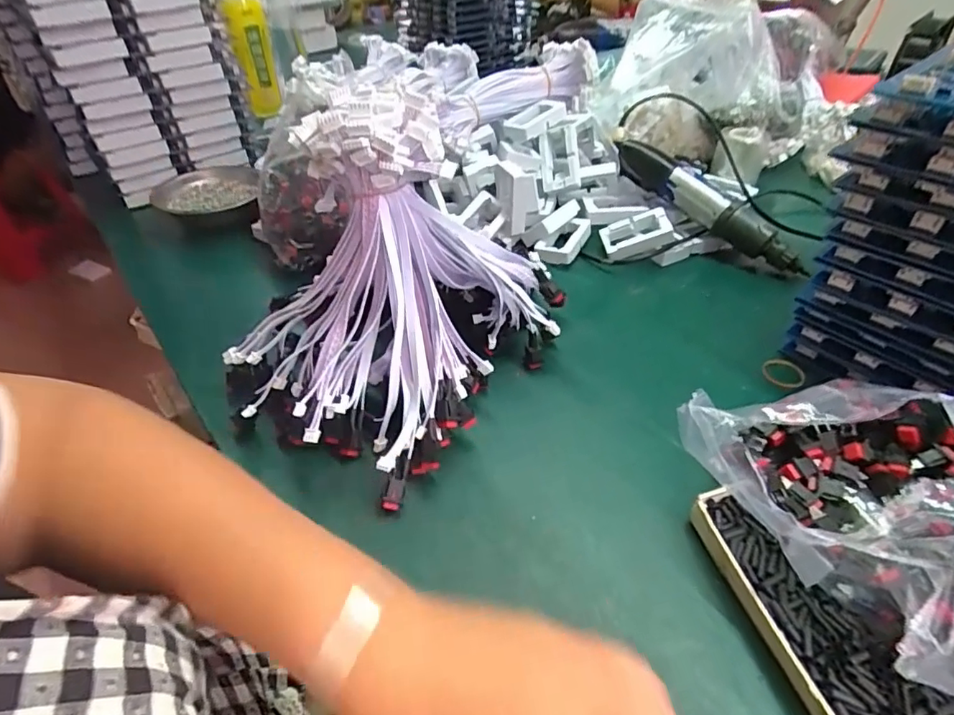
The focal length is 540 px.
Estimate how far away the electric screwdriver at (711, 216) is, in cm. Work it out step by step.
Opposite edges: (618, 152), (804, 268)
Physical span across the view ≈ 22.8 cm
Span in pixels = √((804 − 618)² + (268 − 152)²) = 219 px
Distance from the camera = focal length × physical span / span in pixels = 540 × 22.8 / 219 = 56.2 cm
